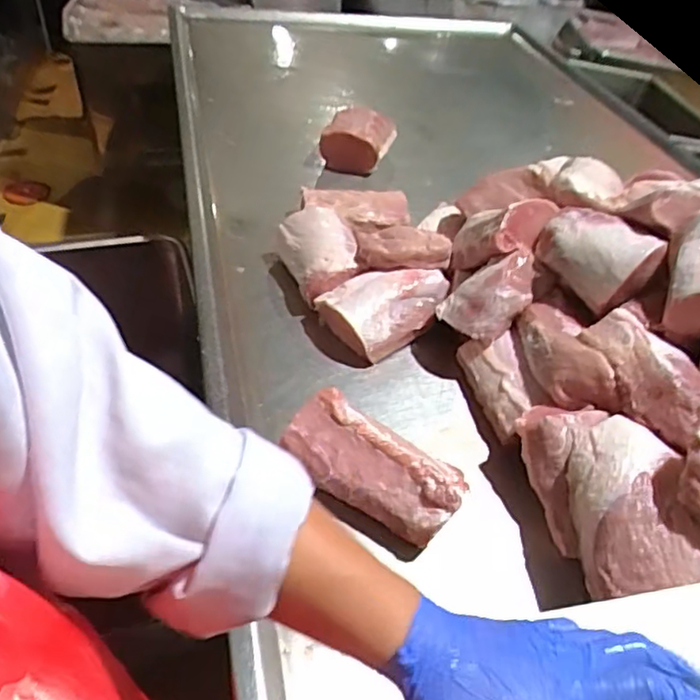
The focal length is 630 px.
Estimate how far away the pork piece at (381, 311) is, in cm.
87.5
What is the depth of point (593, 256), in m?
0.748
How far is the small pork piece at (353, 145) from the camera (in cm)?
123.8
